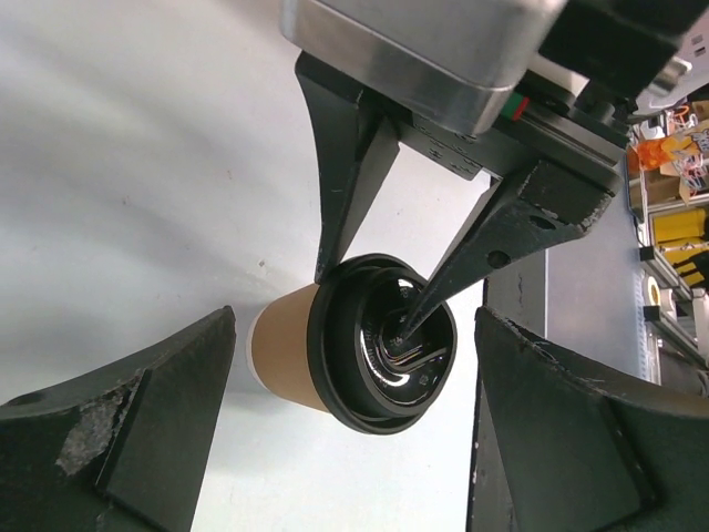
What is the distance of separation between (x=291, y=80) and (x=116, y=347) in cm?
22.1

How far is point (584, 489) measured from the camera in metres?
0.08

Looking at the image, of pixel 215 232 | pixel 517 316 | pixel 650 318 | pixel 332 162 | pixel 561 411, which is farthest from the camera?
pixel 650 318

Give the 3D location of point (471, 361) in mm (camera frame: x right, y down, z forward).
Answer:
(108, 88, 412)

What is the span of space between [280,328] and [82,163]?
13.2 cm

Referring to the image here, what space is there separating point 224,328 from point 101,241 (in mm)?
124

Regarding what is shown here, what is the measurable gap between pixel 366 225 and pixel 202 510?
8.70 inches

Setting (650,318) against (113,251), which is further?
(650,318)

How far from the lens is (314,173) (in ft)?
1.05

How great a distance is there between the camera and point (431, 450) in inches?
13.96

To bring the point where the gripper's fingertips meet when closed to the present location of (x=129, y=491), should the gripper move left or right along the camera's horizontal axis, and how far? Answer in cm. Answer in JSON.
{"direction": "left", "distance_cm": 4.2}

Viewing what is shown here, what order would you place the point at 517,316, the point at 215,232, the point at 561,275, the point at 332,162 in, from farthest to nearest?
the point at 561,275, the point at 517,316, the point at 215,232, the point at 332,162

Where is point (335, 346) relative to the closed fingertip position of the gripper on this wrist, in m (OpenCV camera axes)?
(-0.008, 0.016, 0.041)

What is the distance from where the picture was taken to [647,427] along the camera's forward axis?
6.1 cm

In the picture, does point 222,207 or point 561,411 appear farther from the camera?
point 222,207

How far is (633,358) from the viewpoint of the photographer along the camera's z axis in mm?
719

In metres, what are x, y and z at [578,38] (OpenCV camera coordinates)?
(0.050, -0.053, 0.098)

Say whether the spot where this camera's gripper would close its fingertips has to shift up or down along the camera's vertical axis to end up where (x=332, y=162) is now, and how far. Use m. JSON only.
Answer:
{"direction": "up", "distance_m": 0.058}

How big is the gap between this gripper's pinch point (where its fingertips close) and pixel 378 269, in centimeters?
6.2

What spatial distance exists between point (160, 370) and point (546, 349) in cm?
8.9

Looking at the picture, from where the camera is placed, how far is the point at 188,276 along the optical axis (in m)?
0.25

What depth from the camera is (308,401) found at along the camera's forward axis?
214 mm

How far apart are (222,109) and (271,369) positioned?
0.17 m

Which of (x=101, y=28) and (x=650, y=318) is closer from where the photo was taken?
(x=101, y=28)

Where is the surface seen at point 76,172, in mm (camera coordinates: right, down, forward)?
(-142, -49, 216)

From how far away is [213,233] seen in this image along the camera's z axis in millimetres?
260

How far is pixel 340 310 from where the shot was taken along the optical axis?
0.19m
